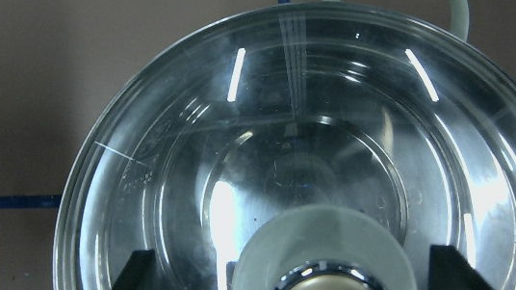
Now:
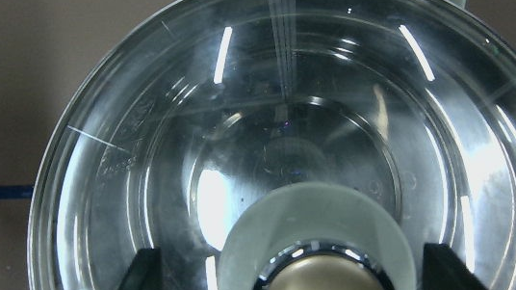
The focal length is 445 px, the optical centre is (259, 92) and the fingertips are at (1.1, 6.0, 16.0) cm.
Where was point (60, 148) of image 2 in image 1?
[85, 165]
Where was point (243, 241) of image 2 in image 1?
[255, 258]
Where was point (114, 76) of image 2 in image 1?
[136, 99]
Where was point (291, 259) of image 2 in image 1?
[301, 278]
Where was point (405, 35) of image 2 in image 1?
[411, 63]
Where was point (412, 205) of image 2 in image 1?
[417, 221]
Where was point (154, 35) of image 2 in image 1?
[174, 61]
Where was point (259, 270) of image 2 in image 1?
[270, 286]
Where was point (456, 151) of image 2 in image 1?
[460, 171]
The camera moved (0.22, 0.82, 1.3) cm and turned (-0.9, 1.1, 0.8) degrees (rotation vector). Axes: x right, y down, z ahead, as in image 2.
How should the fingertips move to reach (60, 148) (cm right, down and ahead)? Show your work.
In image 1: (85, 165)
Lens distortion: small
Corrected for the turn = (85, 165) rotated by (0.9, -1.1, -0.8) degrees = (77, 161)
Parallax in x = 77 - 60 = 17 px
Pixels from centre = 77 - 259 = -182 px
Depth = (focal length * move right - pixels from centre * move ahead) / parallax = (445 * 0.22 - (-182) * 1.3) / 17 = (97.9 - (-236.6)) / 17 = 334.5 / 17 = 19.7 cm
Right of the camera = (x - centre x) * depth / focal length = (60 - 259) * 19.7 / 445 = -8.8 cm
Down from the camera = (y - centre y) * depth / focal length = (148 - 92) * 19.7 / 445 = 2.5 cm
Offset = (right, down, depth) - fingertips = (-8.8, 2.5, 19.7) - (1.1, 6.0, 16.0) = (-9.9, -3.5, 3.7) cm
Is that point where the fingertips would close? no
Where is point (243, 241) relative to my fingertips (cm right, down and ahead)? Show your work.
In image 1: (255, 258)
Lens distortion: small
Corrected for the turn = (255, 258) rotated by (0.9, -1.1, -0.8) degrees = (249, 250)
Parallax in y = 250 - 241 = 9 px, too small to triangulate
Depth by eye: about 15.5 cm
Right of the camera = (x - centre x) * depth / focal length = (243 - 259) * 15.5 / 445 = -0.6 cm
Down from the camera = (y - centre y) * depth / focal length = (241 - 92) * 15.5 / 445 = 5.2 cm
Offset = (right, down, depth) - fingertips = (-0.6, 5.2, 15.5) - (1.1, 6.0, 16.0) = (-1.7, -0.8, -0.5) cm
Is that point where the fingertips would close? yes
